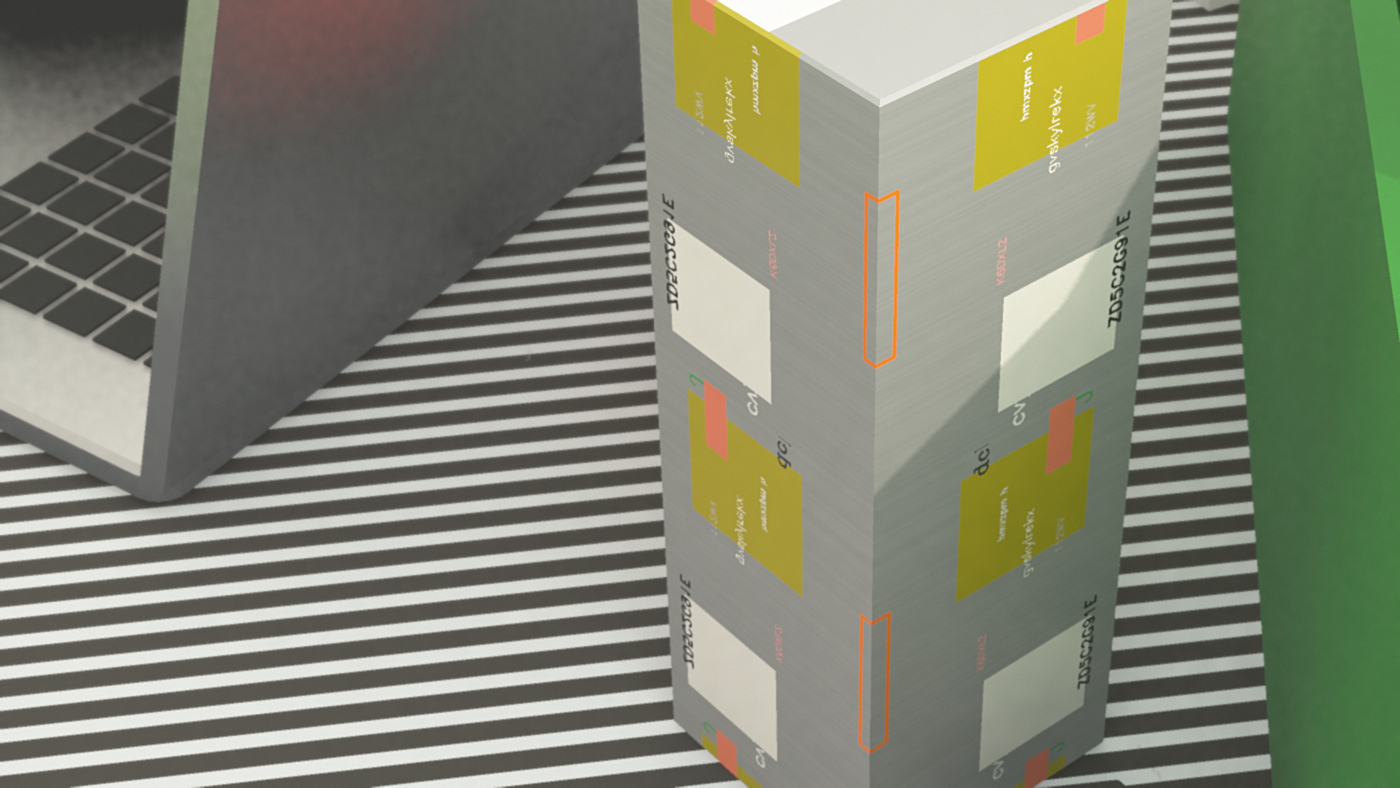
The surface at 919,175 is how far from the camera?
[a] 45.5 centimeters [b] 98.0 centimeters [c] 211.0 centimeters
a
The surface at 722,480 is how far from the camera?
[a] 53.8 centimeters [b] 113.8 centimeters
a
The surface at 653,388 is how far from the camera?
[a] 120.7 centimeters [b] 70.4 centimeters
b
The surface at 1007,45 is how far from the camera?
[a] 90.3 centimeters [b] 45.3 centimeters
b
